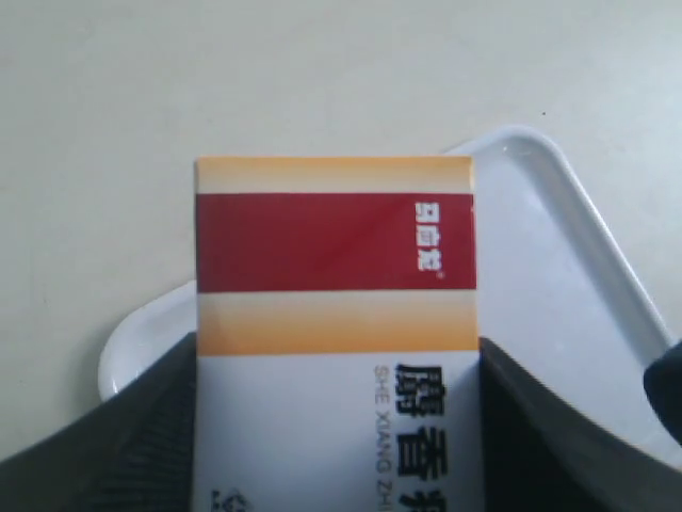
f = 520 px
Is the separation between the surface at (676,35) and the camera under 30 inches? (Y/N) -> Y
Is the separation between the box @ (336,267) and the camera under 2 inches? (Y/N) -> N
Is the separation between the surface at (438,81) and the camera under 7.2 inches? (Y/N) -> N
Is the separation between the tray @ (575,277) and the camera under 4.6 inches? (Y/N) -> N
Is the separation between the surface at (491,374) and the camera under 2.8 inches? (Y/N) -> N
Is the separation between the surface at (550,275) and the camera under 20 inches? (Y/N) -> Y
